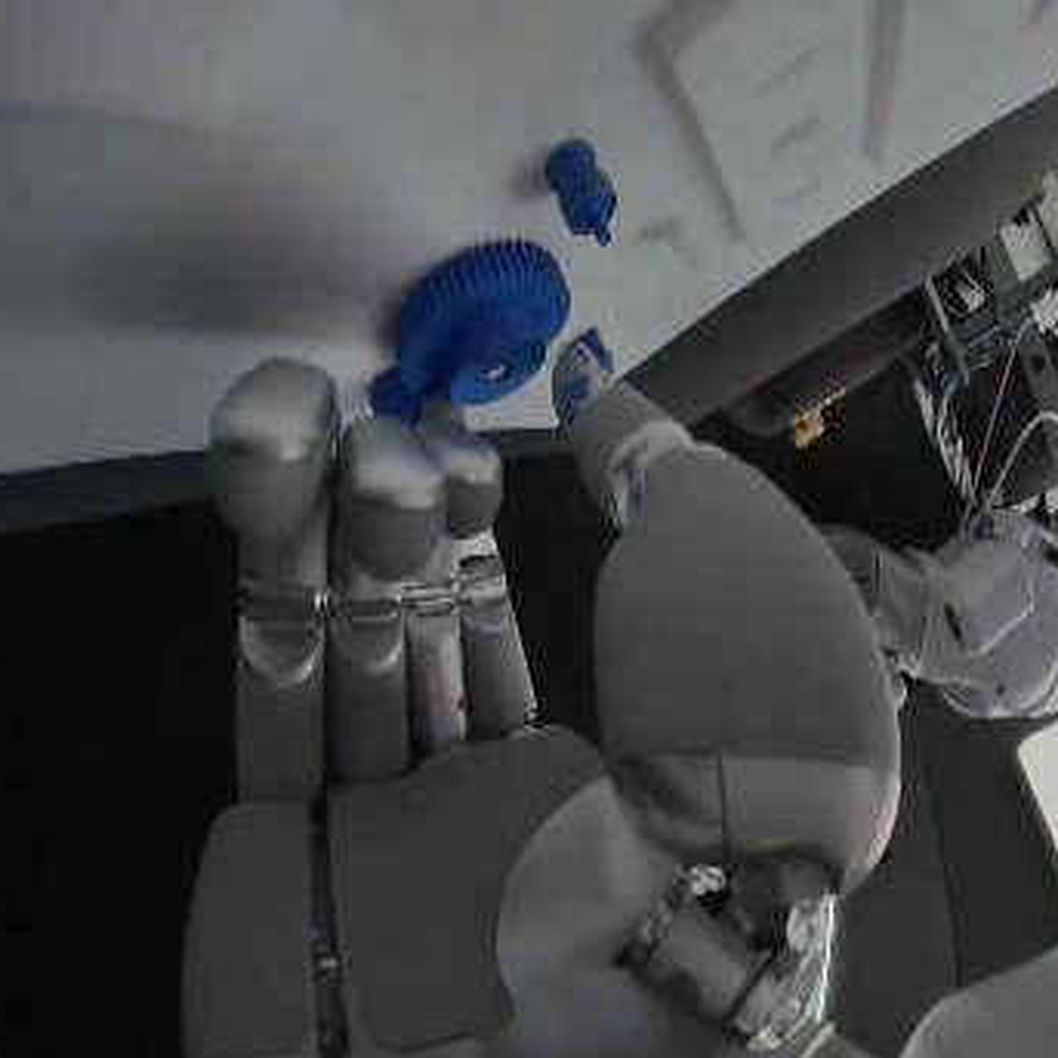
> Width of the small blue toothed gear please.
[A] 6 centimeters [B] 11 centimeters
[A]
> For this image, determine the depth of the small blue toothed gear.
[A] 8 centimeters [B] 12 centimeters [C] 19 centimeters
[B]
